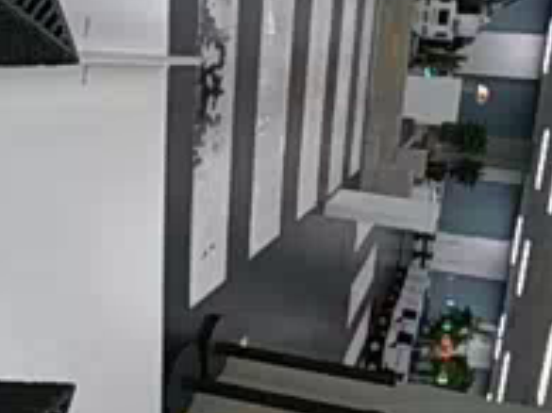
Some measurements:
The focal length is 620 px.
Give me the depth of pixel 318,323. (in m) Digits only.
5.47
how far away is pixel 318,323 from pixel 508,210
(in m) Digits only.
9.44
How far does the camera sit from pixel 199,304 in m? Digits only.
2.76
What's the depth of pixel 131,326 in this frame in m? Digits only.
0.63
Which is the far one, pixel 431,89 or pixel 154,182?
pixel 431,89
